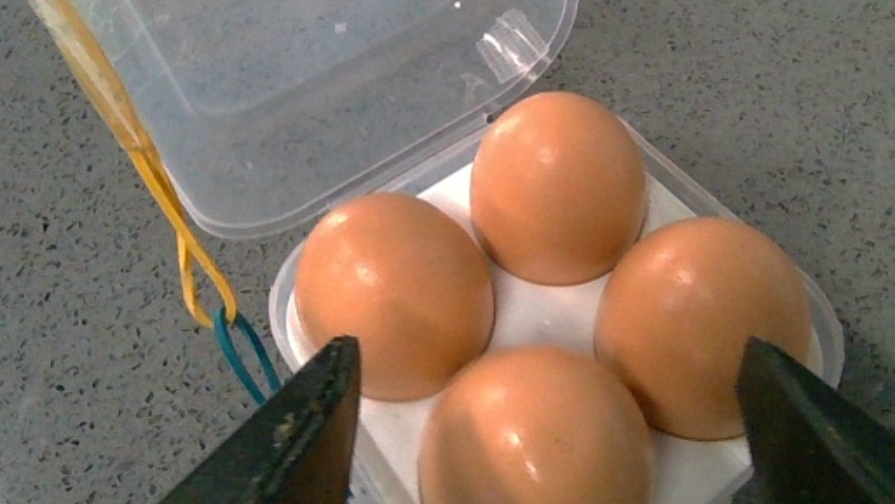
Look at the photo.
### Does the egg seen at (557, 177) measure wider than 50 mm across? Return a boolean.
False

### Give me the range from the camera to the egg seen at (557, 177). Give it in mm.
About 149 mm

